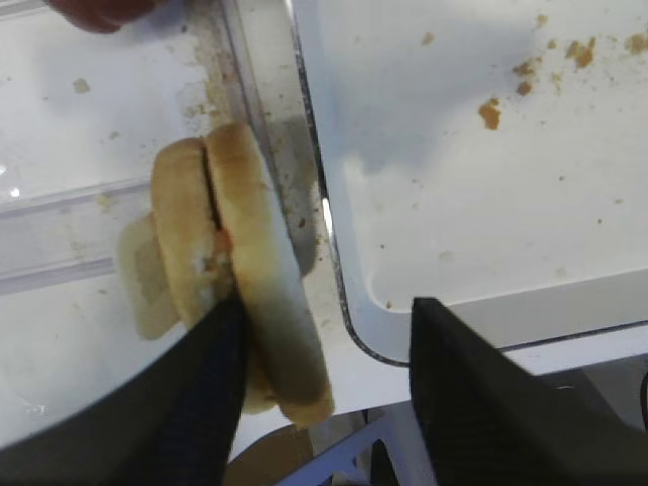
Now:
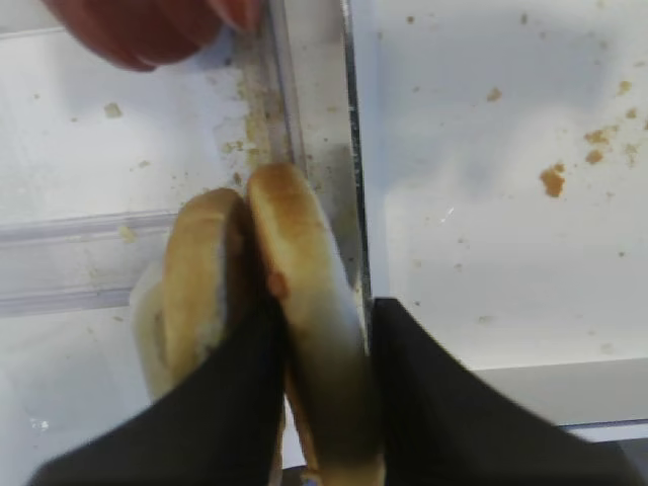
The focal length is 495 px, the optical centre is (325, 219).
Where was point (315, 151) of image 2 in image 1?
[272, 108]
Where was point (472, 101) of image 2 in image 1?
[408, 47]
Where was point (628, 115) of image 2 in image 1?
[549, 46]
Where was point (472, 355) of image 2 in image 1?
[440, 292]
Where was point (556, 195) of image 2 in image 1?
[494, 128]
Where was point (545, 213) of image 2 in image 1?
[487, 146]
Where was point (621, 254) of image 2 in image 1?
[561, 179]
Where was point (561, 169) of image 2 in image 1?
[496, 102]
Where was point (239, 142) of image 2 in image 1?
[201, 105]
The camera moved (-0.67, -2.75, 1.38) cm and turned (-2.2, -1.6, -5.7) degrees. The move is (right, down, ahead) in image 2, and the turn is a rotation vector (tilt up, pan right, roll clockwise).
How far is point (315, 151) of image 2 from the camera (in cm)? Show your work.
Same point in image 1: (272, 108)
Lens distortion: small
Corrected for the turn = (272, 108) rotated by (2.2, 1.6, 5.7) degrees = (298, 84)
Shift in y = 84 − 151 = -67 px
Pixels from centre = 84 − 219 = -135 px
Depth = (focal length × move down − pixels from centre × move ahead) / shift = (495 × (-2.75) − (-135) × 1.38) / (-67) = (-1361.25 − (-186.3)) / (-67) = -1174.95 / (-67) = 17.5 cm
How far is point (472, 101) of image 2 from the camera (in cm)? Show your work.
Same point in image 1: (408, 47)
Lens distortion: small
Corrected for the turn = (408, 47) rotated by (2.2, 1.6, 5.7) degrees = (442, 34)
Shift in y = 34 − 101 = -67 px
Pixels from centre = 34 − 219 = -185 px
Depth = (focal length × move down − pixels from centre × move ahead) / shift = (495 × (-2.75) − (-185) × 1.38) / (-67) = (-1361.25 − (-255.3)) / (-67) = -1105.95 / (-67) = 16.5 cm
